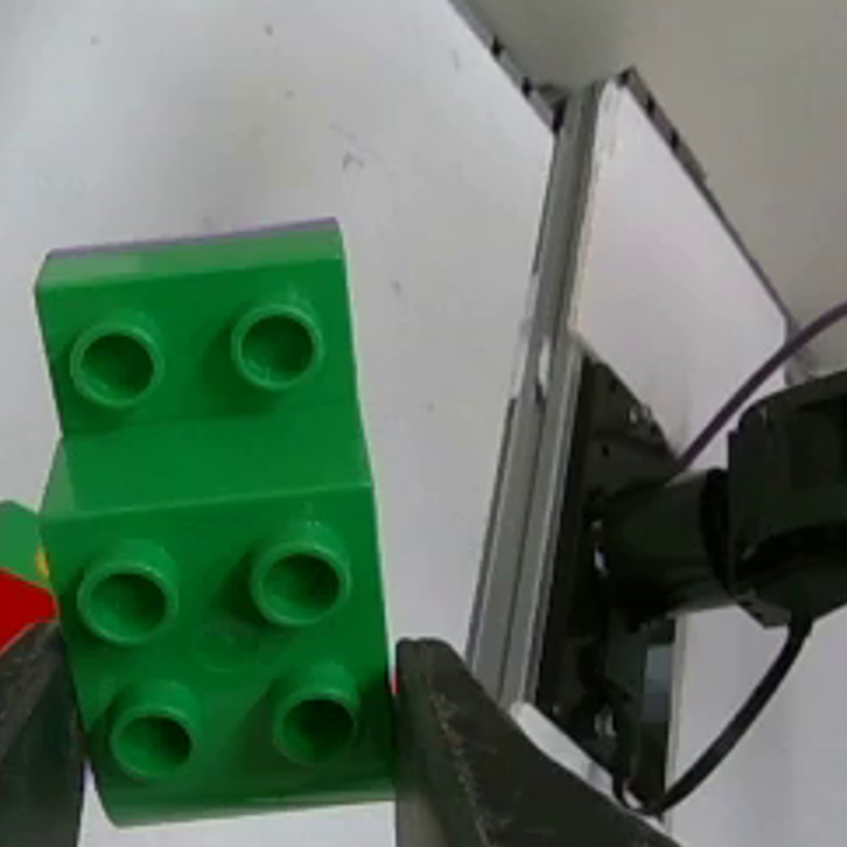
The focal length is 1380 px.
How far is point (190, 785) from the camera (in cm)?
14.1
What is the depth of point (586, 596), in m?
0.610
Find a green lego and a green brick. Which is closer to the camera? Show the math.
Green lego: pixel (211, 505), depth ≈ 13.0 cm
Green brick: pixel (1, 533), depth ≈ 35.5 cm
Comparison: 13.0 < 35.5
Closer to the camera: green lego
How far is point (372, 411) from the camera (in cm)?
54.1
